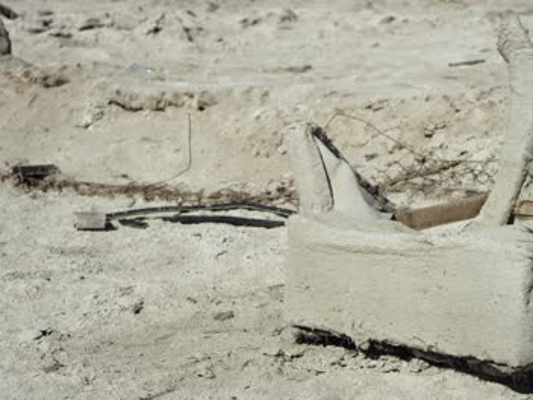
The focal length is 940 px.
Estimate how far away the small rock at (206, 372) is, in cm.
487.1
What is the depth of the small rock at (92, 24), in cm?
1230.1
